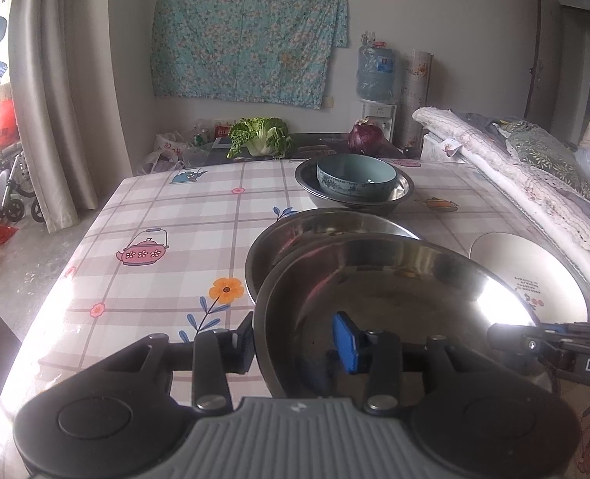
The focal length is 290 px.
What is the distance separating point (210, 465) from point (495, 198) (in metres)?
0.604

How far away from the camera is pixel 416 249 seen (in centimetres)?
20.3

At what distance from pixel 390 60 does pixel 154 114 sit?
1.679m

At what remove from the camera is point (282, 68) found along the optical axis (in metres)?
1.775

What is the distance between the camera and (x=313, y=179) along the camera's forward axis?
1.311ft

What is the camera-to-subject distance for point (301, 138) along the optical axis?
84.1 centimetres

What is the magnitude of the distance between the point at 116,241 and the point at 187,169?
0.240m

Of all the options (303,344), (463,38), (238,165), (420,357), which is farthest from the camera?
(463,38)

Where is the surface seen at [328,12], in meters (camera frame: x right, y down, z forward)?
(0.227, -1.589, 1.541)

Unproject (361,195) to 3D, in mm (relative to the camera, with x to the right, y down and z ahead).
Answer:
(83, -56, 355)

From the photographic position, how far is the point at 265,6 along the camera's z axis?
1482 millimetres

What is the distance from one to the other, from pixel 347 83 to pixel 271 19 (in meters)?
0.737

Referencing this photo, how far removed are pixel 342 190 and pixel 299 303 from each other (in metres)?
0.227

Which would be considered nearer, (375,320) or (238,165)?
(375,320)

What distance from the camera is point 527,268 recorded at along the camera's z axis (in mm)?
289

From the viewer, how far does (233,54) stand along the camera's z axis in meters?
1.667

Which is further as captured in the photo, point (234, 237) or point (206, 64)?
point (206, 64)

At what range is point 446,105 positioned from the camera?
6.314 ft

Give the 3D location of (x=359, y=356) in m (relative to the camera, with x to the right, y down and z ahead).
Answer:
(0.023, 0.041, 0.094)

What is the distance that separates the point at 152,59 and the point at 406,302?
2.217 m

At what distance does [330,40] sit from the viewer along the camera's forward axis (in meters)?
1.677

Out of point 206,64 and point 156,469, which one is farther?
point 206,64

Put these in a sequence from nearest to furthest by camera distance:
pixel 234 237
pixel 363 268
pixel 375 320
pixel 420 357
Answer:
pixel 420 357, pixel 375 320, pixel 363 268, pixel 234 237
